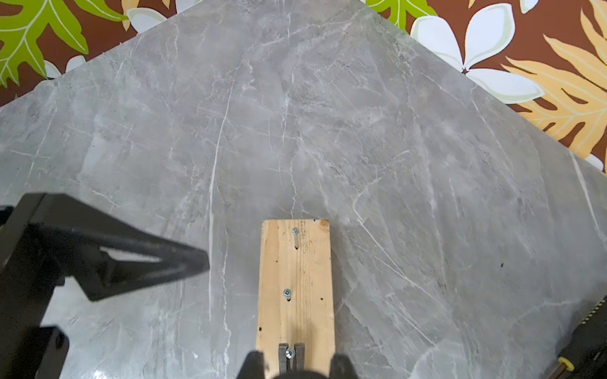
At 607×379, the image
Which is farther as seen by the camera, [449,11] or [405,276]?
[449,11]

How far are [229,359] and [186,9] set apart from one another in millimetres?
566

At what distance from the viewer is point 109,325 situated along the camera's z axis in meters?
0.357

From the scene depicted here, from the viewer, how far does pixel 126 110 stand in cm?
49.0

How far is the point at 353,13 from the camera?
59.1cm

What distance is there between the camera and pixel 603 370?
331mm

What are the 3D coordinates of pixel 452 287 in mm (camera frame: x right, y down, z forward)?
(172, 107, 379)

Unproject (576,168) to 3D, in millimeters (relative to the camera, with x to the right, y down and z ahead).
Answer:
(373, -27, 451)

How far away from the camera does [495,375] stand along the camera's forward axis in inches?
13.43

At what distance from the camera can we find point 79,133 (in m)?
0.471

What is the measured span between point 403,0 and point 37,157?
625 mm

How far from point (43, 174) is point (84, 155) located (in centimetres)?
5.8

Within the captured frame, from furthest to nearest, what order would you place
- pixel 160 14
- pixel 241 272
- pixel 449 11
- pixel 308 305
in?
1. pixel 160 14
2. pixel 449 11
3. pixel 241 272
4. pixel 308 305

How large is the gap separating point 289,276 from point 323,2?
1.624ft

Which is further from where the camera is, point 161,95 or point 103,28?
point 103,28

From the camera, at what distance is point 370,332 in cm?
35.8

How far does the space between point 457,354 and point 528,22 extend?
406mm

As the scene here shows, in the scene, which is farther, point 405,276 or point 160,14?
point 160,14

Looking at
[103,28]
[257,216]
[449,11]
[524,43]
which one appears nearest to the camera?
[257,216]

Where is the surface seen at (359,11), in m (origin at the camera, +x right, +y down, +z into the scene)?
(0.102, -0.306, 0.593)

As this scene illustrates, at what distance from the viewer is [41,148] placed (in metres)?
0.460

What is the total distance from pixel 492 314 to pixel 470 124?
25.1 cm

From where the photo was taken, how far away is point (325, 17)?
58.5 cm
